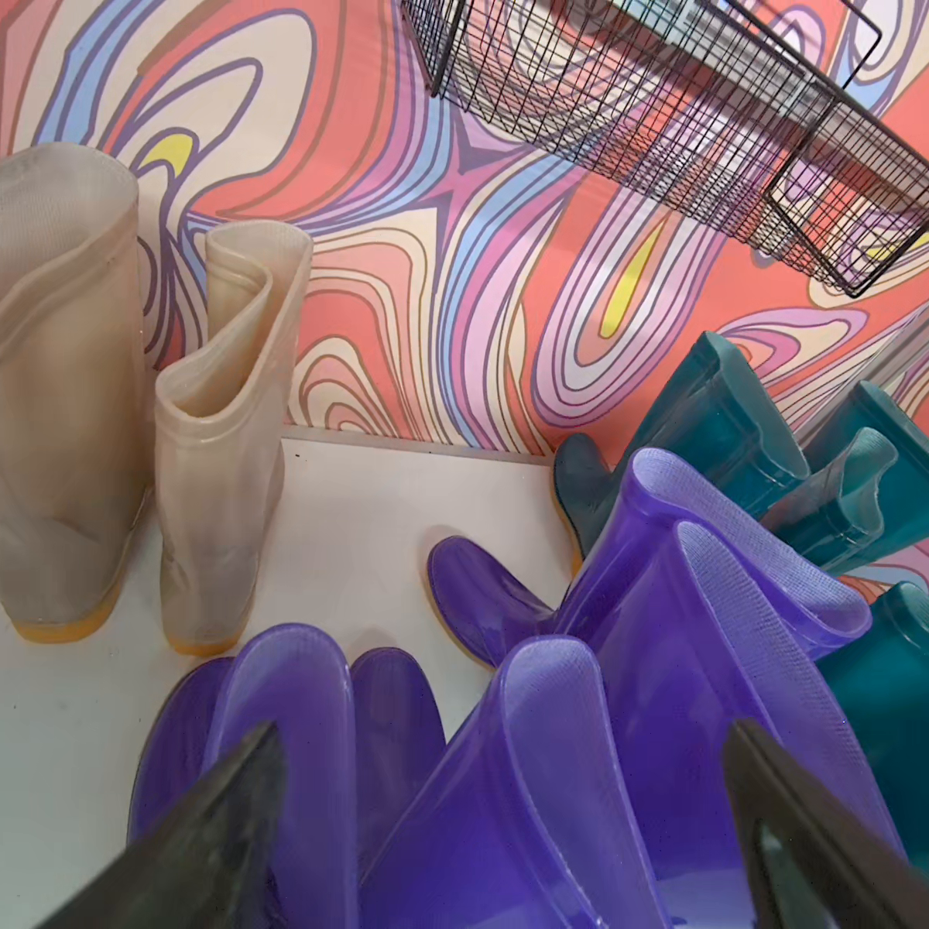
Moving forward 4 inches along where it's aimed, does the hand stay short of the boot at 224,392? yes
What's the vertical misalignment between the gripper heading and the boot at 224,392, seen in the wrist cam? up by 0.4 inches
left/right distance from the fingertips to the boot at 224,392 left by 4.8 inches
